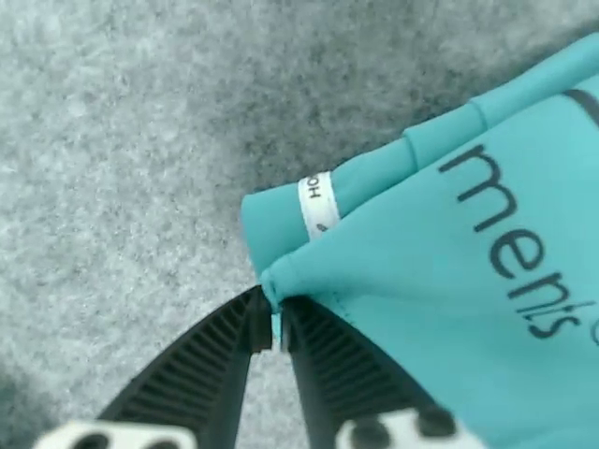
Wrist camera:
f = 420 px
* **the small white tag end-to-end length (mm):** 16
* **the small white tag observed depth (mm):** 123
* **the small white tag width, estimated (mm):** 10
